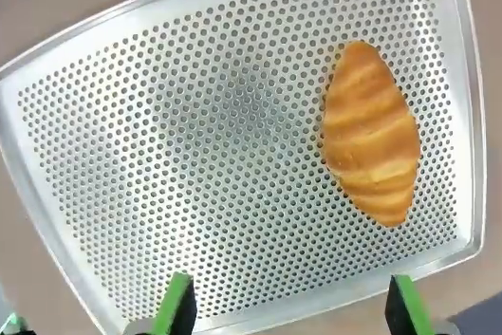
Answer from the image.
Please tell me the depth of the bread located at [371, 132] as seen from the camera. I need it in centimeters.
22.3 centimeters
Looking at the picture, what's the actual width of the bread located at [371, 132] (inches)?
2.7 inches
